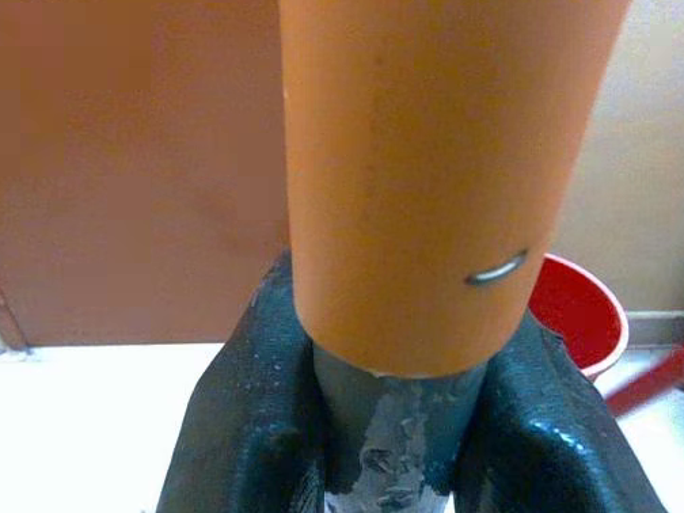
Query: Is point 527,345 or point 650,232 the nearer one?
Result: point 527,345
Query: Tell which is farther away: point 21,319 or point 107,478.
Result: point 21,319
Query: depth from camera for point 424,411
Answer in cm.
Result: 6.2
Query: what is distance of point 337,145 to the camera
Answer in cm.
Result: 5.5
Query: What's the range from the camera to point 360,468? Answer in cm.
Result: 6.9
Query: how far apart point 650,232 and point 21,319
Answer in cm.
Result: 115.1
